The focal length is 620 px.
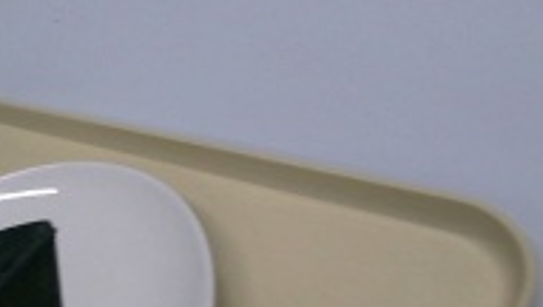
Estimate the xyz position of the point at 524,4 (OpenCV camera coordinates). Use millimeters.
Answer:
(137, -80, 347)

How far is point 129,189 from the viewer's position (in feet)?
0.96

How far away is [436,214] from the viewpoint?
23.6 cm

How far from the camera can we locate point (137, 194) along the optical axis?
29.0 cm

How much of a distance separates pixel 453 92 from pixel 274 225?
11.4cm

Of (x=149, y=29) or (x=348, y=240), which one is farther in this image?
(x=149, y=29)

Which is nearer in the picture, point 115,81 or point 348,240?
point 348,240

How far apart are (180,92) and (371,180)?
0.514ft

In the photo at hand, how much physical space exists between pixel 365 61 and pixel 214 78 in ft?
0.29

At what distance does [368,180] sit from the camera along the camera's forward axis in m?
0.25

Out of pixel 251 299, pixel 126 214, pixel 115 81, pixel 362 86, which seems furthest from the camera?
pixel 115 81

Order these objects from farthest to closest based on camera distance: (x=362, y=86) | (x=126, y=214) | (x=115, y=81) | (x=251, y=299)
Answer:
1. (x=115, y=81)
2. (x=362, y=86)
3. (x=126, y=214)
4. (x=251, y=299)

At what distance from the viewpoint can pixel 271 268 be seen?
0.803 ft

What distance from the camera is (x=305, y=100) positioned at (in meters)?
0.33

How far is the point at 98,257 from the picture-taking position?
0.27 m

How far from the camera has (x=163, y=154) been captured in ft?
1.04

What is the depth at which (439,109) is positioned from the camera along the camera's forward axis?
0.30m

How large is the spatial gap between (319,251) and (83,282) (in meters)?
0.10

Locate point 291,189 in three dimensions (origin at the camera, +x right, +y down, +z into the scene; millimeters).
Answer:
(9, 16, 273)

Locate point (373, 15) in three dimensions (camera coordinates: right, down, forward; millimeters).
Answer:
(60, -80, 376)

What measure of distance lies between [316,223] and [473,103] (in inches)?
3.93

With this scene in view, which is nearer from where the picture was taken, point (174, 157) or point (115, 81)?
point (174, 157)

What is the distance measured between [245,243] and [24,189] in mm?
127
